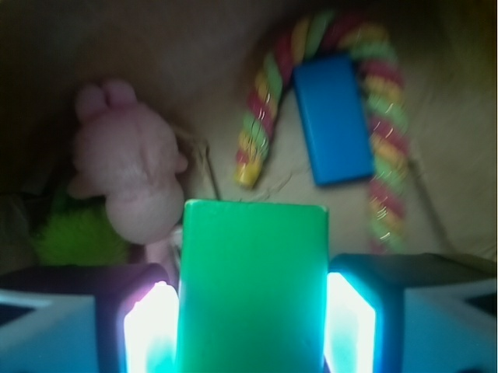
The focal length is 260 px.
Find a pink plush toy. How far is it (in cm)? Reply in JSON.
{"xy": [128, 159], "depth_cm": 11.1}
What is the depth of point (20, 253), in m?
0.121
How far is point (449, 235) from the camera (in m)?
0.141
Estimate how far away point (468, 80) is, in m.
0.137
